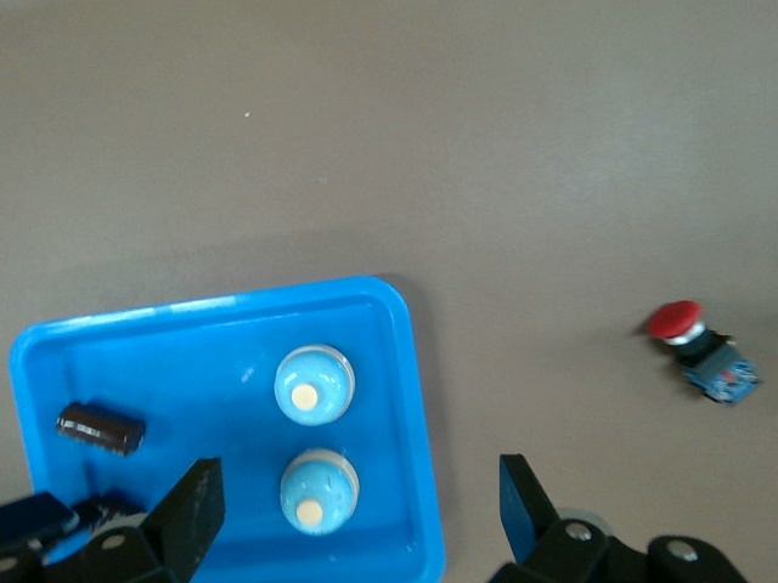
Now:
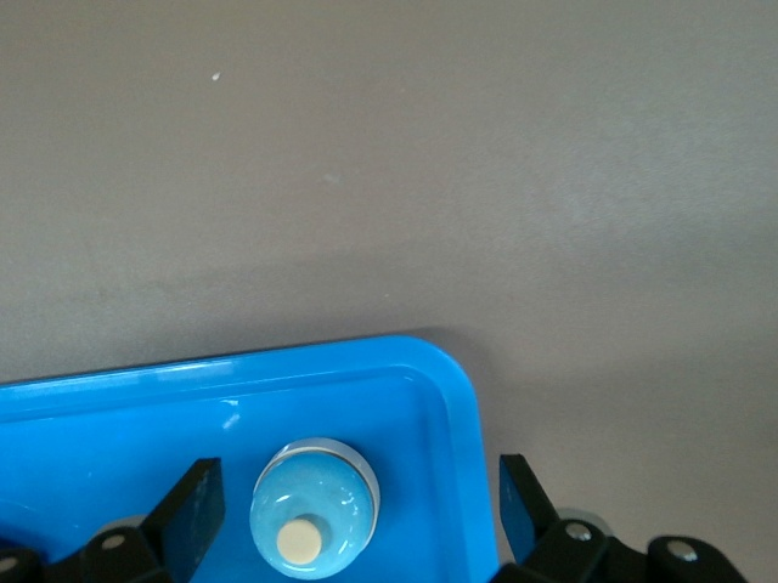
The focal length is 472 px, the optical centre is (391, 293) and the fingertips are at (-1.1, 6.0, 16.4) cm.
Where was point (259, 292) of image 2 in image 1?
[277, 252]
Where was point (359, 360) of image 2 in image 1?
[338, 290]
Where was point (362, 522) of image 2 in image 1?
[343, 394]
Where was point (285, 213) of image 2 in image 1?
[292, 201]
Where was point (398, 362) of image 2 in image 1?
[361, 292]
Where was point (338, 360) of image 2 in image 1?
[325, 290]
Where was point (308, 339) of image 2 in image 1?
[306, 282]
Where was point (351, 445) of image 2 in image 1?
[336, 347]
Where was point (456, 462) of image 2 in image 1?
[399, 363]
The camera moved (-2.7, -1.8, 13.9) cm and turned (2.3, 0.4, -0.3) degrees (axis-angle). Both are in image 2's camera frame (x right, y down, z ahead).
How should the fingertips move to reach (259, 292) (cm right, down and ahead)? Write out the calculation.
Match in image 1: (277, 252)
Lens distortion: small
Corrected for the turn = (277, 252) rotated by (-2.3, -0.4, 0.3) degrees = (274, 270)
Disparity in y = 270 - 292 = -22 px
Pixels from centre = 270 - 293 = -23 px
Depth = (focal length · move down - pixels from centre · move ahead) / disparity = (472 · (-1.8) - (-23) · 13.9) / (-22) = (-849.6 - (-319.7)) / (-22) = -529.9 / (-22) = 24.1 cm
Right of the camera = (x - centre x) · depth / focal length = (259 - 391) · 24.1 / 472 = -6.7 cm
Down from the camera = (y - centre y) · depth / focal length = (292 - 293) · 24.1 / 472 = -0.1 cm
From the fingertips = (right, down, depth) - fingertips = (-6.7, -0.1, 24.1) - (-1.1, 6.0, 16.4) = (-5.6, -6.1, 7.7) cm
Between the fingers? no
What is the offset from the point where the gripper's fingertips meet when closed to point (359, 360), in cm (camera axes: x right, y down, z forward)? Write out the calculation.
Match in image 1: (338, 290)
Lens distortion: small
Corrected for the turn = (338, 290) rotated by (-2.3, -0.4, 0.3) degrees = (335, 309)
Disparity in y = 309 - 360 = -51 px
Pixels from centre = 309 - 293 = 16 px
Depth = (focal length · move down - pixels from centre · move ahead) / disparity = (472 · (-1.8) - 16 · 13.9) / (-51) = (-849.6 - 222.4) / (-51) = -1072 / (-51) = 21.0 cm
Right of the camera = (x - centre x) · depth / focal length = (359 - 391) · 21.0 / 472 = -1.4 cm
Down from the camera = (y - centre y) · depth / focal length = (360 - 293) · 21.0 / 472 = 3.0 cm
From the fingertips = (right, down, depth) - fingertips = (-1.4, 3.0, 21.0) - (-1.1, 6.0, 16.4) = (-0.3, -3.0, 4.6) cm
Between the fingers? no
